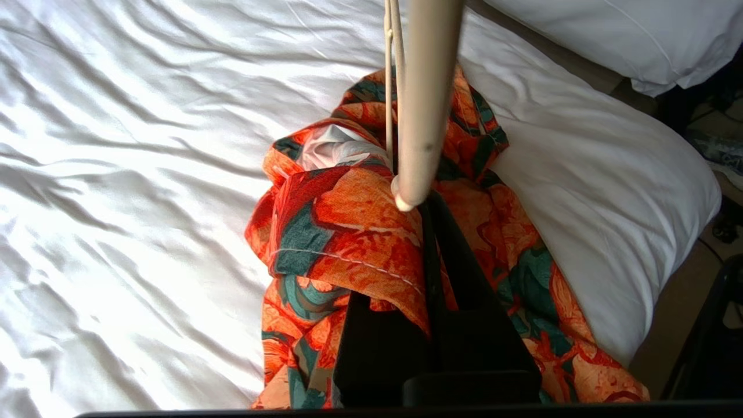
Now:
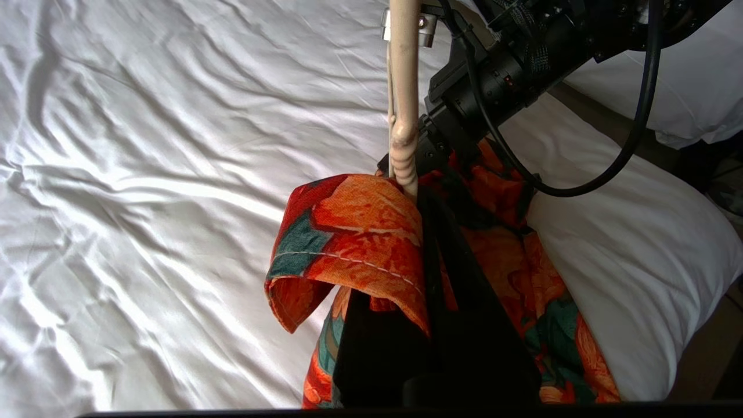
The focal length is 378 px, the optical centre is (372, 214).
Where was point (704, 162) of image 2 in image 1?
[680, 109]
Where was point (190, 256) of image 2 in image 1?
[132, 229]
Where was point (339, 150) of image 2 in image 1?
[293, 105]
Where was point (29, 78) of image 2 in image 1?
out of view
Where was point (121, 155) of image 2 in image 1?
[46, 124]
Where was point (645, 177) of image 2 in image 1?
[619, 117]
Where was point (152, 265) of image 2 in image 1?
[88, 241]
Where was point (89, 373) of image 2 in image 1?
[22, 362]
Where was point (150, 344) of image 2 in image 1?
[91, 327]
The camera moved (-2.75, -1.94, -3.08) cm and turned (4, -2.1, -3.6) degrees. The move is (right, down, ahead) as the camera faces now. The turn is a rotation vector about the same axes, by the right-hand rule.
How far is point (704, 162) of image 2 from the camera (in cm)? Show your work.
In image 1: (680, 109)
Lens distortion: small
Without the rotation = (680, 109) rotated by (-4, 2.1, 3.6) degrees = (704, 154)
Disparity in y = 154 − 162 = -8 px, too small to triangulate
Estimated depth ≈ 111.6 cm
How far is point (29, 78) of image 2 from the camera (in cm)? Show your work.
In image 1: out of view, so can't triangulate
Estimated depth ≈ 51.7 cm
